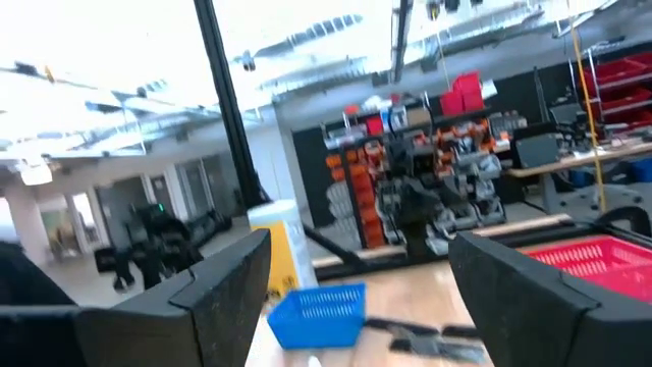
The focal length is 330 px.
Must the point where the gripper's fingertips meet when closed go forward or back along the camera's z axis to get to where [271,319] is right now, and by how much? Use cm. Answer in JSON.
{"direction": "forward", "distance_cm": 41.4}

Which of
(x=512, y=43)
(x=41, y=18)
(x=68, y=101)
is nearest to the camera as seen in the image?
(x=41, y=18)

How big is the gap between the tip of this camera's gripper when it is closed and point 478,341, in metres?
0.423

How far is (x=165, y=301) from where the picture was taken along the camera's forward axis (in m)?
0.060

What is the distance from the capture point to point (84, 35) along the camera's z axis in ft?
10.186

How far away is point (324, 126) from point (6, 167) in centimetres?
381.5

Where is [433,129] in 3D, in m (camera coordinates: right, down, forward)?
(0.760, -0.405, 2.377)

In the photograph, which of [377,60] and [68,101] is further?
[377,60]

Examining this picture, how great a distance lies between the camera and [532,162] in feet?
7.085

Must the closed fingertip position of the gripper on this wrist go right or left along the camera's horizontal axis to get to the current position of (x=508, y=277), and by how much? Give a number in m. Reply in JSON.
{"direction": "right", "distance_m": 0.032}

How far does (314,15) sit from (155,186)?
298.9cm

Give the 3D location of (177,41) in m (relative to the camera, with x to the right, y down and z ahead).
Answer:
(-1.602, -1.550, 3.513)

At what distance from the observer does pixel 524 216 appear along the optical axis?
10.791ft

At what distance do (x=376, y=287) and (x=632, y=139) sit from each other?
2722mm

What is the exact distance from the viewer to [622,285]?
432 millimetres

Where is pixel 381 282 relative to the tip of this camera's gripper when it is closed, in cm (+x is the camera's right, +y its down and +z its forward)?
(10.5, 18.9, 60.2)

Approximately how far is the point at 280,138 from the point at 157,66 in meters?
1.750

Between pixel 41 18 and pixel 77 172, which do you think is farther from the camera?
pixel 77 172

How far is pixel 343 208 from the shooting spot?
9.852 feet

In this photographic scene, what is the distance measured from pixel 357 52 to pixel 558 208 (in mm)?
3121

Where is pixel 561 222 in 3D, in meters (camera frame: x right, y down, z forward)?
(0.534, 0.083, 0.749)

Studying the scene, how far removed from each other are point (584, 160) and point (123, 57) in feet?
13.890

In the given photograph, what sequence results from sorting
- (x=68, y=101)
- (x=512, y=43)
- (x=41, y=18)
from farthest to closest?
(x=512, y=43)
(x=68, y=101)
(x=41, y=18)

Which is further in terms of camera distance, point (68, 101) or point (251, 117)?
point (251, 117)

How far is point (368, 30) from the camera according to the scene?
163.03 inches

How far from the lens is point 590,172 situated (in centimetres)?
340.3

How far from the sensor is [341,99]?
464.4cm
